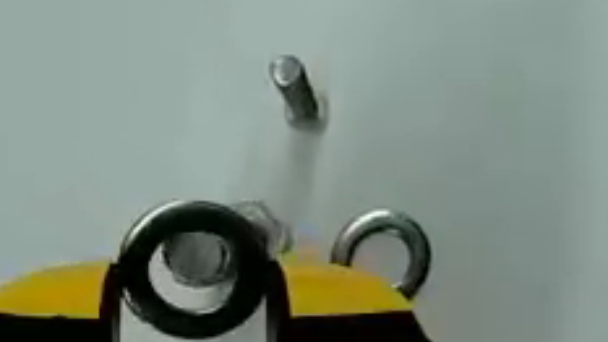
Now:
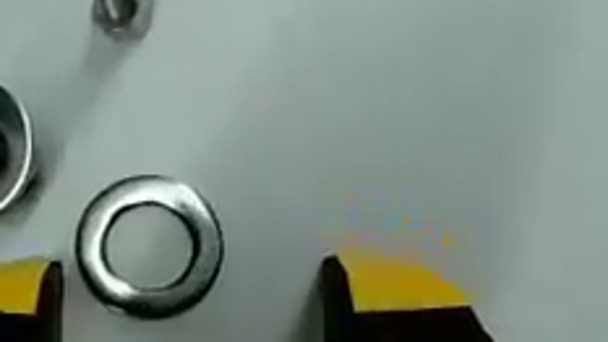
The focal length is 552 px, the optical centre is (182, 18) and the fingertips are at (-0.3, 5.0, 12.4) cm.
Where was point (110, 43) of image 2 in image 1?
[303, 134]
